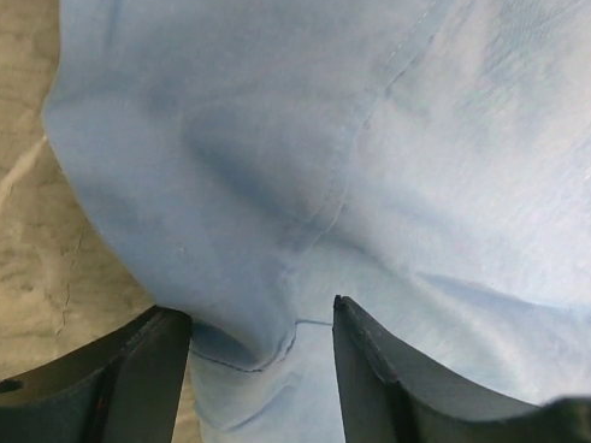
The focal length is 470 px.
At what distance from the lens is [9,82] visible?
118mm

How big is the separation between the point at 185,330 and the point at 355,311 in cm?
5.2

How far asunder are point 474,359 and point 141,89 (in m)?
0.209

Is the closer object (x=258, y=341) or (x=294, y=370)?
(x=258, y=341)

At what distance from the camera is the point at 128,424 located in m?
0.088

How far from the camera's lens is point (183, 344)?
0.135 metres

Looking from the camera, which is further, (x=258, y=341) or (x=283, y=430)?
(x=283, y=430)

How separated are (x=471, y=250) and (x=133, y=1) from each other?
0.172 m

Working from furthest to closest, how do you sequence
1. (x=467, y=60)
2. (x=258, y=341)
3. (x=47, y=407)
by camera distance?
1. (x=258, y=341)
2. (x=467, y=60)
3. (x=47, y=407)

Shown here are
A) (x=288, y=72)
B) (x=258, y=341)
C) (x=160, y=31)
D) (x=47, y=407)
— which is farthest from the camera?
(x=258, y=341)

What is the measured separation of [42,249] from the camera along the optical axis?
144mm

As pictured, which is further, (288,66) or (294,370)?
(294,370)

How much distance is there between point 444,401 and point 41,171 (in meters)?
0.121

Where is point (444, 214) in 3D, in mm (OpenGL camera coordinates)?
(62, 3, -200)

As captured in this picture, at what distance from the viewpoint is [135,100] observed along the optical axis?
130mm

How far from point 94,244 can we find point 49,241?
1.3 centimetres

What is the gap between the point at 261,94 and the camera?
14.4 cm

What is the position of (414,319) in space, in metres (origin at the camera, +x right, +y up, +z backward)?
(0.056, -0.047, -0.223)

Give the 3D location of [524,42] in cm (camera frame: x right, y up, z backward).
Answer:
(8.2, 6.4, -17.5)

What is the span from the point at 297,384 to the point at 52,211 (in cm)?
14.1

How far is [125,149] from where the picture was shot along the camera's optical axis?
5.30 inches

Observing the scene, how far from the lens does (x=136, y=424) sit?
0.304 ft

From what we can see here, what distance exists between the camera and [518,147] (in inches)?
7.87
